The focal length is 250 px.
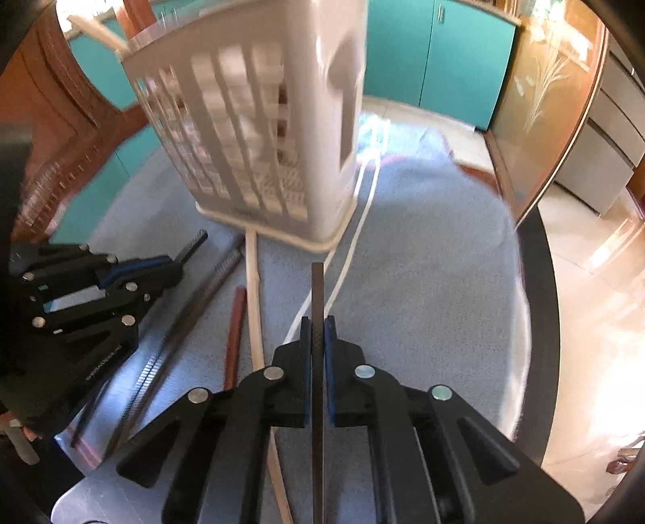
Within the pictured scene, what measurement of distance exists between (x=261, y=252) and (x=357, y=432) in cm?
13.1

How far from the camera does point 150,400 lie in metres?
0.11

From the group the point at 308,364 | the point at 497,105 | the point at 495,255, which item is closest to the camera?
the point at 308,364

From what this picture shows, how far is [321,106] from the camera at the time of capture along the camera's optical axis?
3.53 inches

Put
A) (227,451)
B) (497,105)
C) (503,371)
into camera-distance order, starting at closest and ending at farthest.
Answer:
(227,451) → (503,371) → (497,105)

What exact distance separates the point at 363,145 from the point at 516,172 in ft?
2.92

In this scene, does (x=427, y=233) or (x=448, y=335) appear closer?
(x=448, y=335)

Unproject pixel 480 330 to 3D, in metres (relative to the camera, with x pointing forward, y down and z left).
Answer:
(0.130, 0.044, -0.104)

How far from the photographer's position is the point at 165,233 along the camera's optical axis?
183 millimetres

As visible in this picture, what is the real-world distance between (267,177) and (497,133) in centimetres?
131.5

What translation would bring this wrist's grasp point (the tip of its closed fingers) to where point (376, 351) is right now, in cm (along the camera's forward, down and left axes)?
(0.2, 1.4, -3.2)

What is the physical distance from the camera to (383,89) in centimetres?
105.9

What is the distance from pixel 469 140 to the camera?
0.98 metres

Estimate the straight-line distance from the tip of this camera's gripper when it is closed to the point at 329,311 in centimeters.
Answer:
1.9

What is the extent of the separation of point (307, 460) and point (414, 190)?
0.20 meters

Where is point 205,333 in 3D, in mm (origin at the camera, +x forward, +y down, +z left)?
(140, 45, 72)

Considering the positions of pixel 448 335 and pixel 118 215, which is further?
pixel 118 215

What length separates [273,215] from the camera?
0.16m

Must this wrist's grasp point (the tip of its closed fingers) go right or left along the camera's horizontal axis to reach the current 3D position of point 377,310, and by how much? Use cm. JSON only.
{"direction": "right", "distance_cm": 3.4}

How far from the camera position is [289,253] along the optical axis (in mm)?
169

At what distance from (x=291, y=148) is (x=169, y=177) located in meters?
0.18

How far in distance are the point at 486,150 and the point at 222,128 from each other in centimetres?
132.3

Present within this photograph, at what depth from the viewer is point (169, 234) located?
18.3 cm

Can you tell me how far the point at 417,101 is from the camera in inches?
41.27

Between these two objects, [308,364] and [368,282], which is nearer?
[308,364]

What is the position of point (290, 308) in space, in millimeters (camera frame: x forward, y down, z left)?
(148, 29, 17)

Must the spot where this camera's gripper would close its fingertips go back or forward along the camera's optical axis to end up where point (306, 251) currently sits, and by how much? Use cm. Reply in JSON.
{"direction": "forward", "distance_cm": 4.0}
